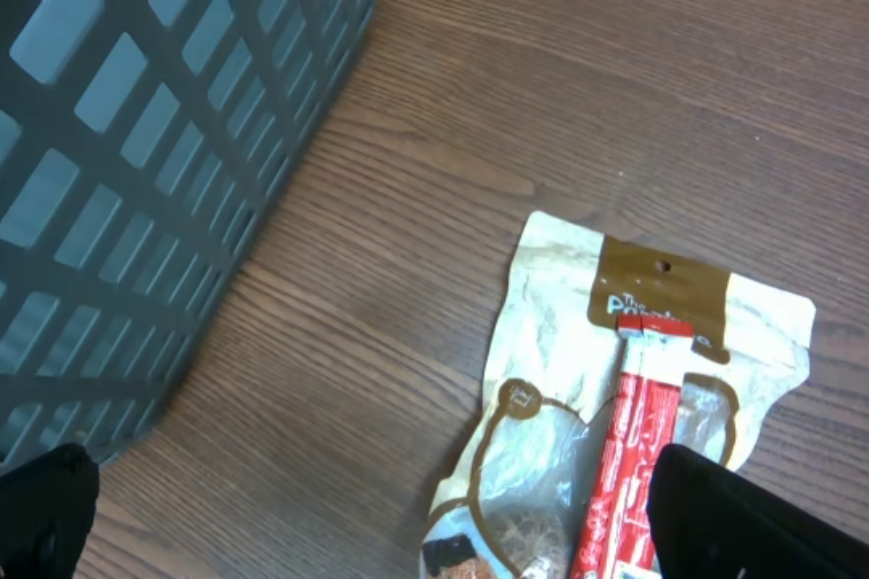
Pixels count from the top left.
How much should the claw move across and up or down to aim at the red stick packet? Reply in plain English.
The planar move that aligns the end effector with the red stick packet is 11.4 cm right and 13.4 cm down.
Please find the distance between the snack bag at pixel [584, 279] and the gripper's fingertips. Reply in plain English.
The snack bag at pixel [584, 279] sits 23.5 cm from the gripper's fingertips.
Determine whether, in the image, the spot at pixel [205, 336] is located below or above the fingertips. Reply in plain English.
The spot at pixel [205, 336] appears above the fingertips in the image.
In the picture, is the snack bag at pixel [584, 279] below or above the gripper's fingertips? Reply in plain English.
In the picture, the snack bag at pixel [584, 279] is above the gripper's fingertips.
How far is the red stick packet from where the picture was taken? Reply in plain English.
The red stick packet has a depth from the camera of 23.2 cm.
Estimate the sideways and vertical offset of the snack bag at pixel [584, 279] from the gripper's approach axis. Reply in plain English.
Aligning the claw with the snack bag at pixel [584, 279] in the gripper's own frame takes 12.3 cm right and 4.9 cm down.
